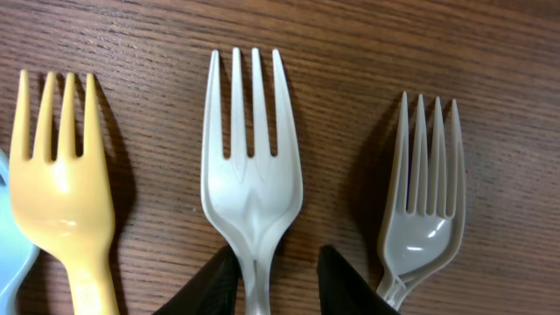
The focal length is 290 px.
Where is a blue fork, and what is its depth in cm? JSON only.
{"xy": [18, 249], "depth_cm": 8.5}
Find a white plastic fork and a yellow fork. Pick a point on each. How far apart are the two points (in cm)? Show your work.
White plastic fork: pixel (251, 186), depth ≈ 8.2 cm
Yellow fork: pixel (59, 187), depth ≈ 7.7 cm
Offset across the image ≈ 5.2 cm
Depth offset = 8.2 - 7.7 = 0.5 cm
Total distance = √(offset across the image² + depth offset²) = √(5.2² + 0.5²) = 5.2 cm
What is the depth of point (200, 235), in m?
0.096
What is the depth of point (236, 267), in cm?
9.1
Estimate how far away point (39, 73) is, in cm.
8.1
